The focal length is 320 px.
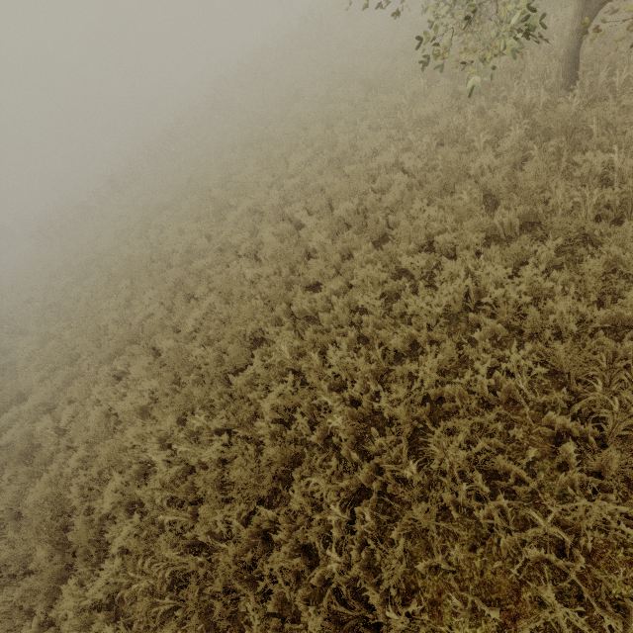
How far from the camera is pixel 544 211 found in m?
5.08

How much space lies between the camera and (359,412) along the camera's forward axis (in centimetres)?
451

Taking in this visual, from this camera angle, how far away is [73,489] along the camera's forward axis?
579 centimetres

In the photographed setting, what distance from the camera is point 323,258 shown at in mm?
7094

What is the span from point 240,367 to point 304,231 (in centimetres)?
374

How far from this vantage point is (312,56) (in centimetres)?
2106

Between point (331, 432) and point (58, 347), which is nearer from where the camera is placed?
point (331, 432)

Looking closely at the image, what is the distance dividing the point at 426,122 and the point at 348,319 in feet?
21.5

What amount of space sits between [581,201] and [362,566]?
5.51 m

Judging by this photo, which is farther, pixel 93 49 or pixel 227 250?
pixel 93 49

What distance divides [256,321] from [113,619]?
5028 mm

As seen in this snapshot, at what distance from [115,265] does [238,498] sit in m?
12.8

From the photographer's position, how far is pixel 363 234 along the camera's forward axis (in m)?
6.87

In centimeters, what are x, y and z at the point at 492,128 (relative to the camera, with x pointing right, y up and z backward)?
(373, 400, -673)

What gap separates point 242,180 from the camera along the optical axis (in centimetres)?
1249

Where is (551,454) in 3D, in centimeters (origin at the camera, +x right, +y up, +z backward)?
(250, -147, -337)

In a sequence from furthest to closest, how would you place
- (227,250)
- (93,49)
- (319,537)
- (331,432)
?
1. (93,49)
2. (227,250)
3. (331,432)
4. (319,537)

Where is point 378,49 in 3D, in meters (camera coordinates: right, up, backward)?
(2.98, 12.84, -15.24)

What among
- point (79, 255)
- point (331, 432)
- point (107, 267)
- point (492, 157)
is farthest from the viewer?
point (79, 255)

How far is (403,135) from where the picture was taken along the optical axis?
8.53 metres

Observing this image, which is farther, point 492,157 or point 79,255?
point 79,255

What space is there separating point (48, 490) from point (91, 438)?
104cm
